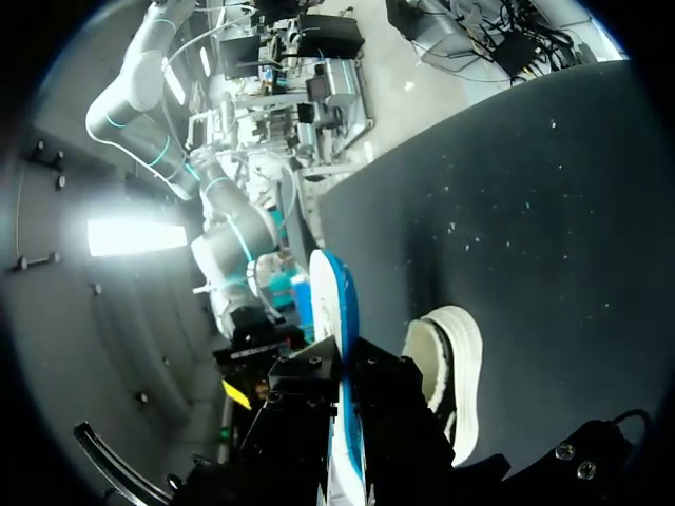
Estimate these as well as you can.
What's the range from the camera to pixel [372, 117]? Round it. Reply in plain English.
154 centimeters from the camera.
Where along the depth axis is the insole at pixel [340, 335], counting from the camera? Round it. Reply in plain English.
Roughly 10 centimeters from the viewpoint.
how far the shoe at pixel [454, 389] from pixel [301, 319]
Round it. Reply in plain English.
roughly 147 centimeters
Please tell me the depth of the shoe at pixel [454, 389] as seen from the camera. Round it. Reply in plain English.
Close to 18 centimeters.
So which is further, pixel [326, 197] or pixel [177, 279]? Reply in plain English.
My answer is pixel [177, 279].
